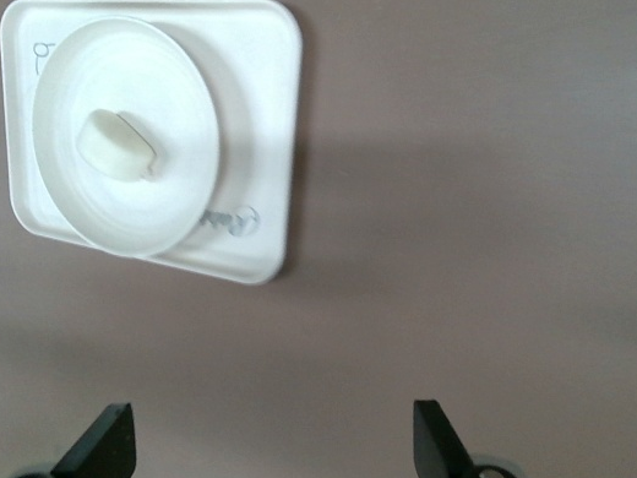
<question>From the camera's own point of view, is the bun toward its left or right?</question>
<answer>Left</answer>
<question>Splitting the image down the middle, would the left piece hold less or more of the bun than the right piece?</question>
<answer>More</answer>
